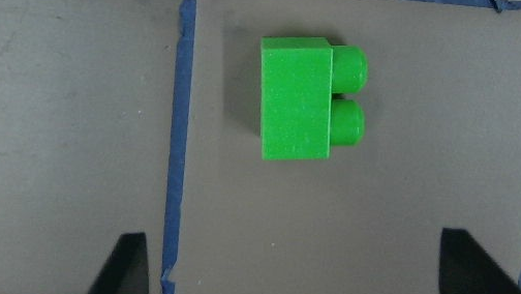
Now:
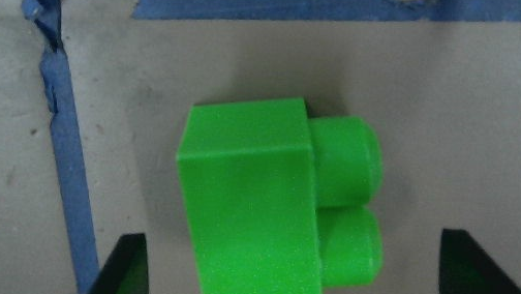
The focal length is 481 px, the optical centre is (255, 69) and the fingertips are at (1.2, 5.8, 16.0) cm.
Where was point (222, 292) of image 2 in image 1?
[275, 137]
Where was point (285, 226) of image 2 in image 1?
[314, 98]
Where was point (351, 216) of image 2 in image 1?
[348, 104]
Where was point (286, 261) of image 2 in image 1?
[312, 120]
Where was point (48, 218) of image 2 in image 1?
[162, 105]
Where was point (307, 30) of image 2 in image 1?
out of view
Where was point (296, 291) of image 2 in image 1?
[315, 140]
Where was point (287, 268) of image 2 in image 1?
[312, 125]
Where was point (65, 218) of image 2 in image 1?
[173, 106]
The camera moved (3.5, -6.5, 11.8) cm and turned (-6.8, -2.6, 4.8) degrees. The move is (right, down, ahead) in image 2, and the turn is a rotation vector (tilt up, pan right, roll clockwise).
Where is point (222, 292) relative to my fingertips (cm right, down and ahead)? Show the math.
In image 1: (275, 137)
Lens distortion: small
With the camera's turn undone = (275, 137) rotated by (6.8, 2.6, -4.8) degrees = (300, 77)
Shift in y = 77 − 292 = -215 px
Pixels from centre = 77 − 69 = 8 px
Depth = (focal length × move down − pixels from centre × move ahead) ÷ shift = (481 × (-6.5) − 8 × 11.8) ÷ (-215) = (-3126.5 − 94.4) ÷ (-215) = -3220.9 ÷ (-215) = 15.0 cm
Right of the camera = (x − centre x) × depth ÷ focal length = (222 − 255) × 15.0 ÷ 481 = -1.0 cm
Down from the camera = (y − centre y) × depth ÷ focal length = (292 − 69) × 15.0 ÷ 481 = 7.0 cm
Offset = (right, down, depth) − fingertips = (-1.0, 7.0, 15.0) − (1.2, 5.8, 16.0) = (-2.2, 1.2, -1.0) cm
Between the fingers? maybe
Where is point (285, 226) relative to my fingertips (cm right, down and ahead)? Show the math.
In image 1: (314, 98)
Lens distortion: small
With the camera's turn undone = (314, 98) rotated by (6.8, 2.6, -4.8) degrees = (336, 35)
Shift in y = 35 − 226 = -191 px
Pixels from centre = 35 − 69 = -34 px
Depth = (focal length × move down − pixels from centre × move ahead) ÷ shift = (481 × (-6.5) − (-34) × 11.8) ÷ (-191) = (-3126.5 − (-401.2)) ÷ (-191) = -2725.3 ÷ (-191) = 14.3 cm
Right of the camera = (x − centre x) × depth ÷ focal length = (285 − 255) × 14.3 ÷ 481 = 0.9 cm
Down from the camera = (y − centre y) × depth ÷ focal length = (226 − 69) × 14.3 ÷ 481 = 4.7 cm
Offset = (right, down, depth) − fingertips = (0.9, 4.7, 14.3) − (1.2, 5.8, 16.0) = (-0.3, -1.1, -1.7) cm
Between the fingers? maybe
